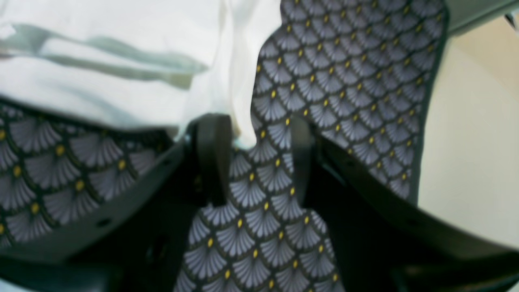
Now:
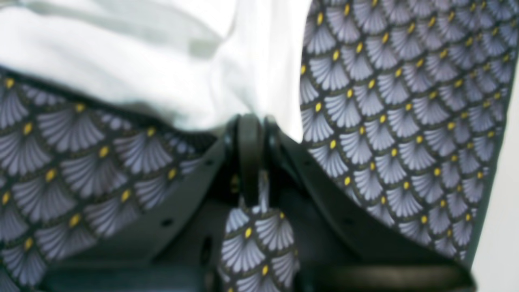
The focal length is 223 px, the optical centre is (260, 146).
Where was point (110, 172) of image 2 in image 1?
[93, 198]
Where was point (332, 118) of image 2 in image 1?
[275, 142]
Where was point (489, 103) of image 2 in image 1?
[401, 121]
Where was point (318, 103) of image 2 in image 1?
[262, 130]
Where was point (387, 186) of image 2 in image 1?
hidden
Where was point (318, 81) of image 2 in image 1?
[261, 114]
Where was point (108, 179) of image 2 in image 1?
[91, 205]
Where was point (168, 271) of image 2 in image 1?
on the gripper
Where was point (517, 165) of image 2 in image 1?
[434, 167]
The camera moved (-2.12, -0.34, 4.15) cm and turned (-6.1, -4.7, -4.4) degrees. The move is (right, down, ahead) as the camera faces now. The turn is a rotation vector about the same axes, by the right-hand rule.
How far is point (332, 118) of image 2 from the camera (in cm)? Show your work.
Same point in image 1: (275, 142)
Lens distortion: small
Corrected for the turn = (275, 142) rotated by (6.1, 4.7, 4.4) degrees = (295, 120)
Parallax in x = 295 - 332 = -37 px
Pixels from centre = 295 - 260 = 35 px
Depth = (focal length * move right - pixels from centre * move ahead) / parallax = (223 * (-2.12) - 35 * 4.15) / (-37) = (-472.76 - 145.25) / (-37) = -618.01 / (-37) = 16.7 cm
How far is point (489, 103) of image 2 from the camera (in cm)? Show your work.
Same point in image 1: (401, 121)
Lens distortion: small
Corrected for the turn = (401, 121) rotated by (6.1, 4.7, 4.4) degrees = (433, 107)
Parallax in x = 433 - 489 = -56 px
Pixels from centre = 433 - 260 = 173 px
Depth = (focal length * move right - pixels from centre * move ahead) / parallax = (223 * (-2.12) - 173 * 4.15) / (-56) = (-472.76 - 717.95) / (-56) = -1190.71 / (-56) = 21.3 cm
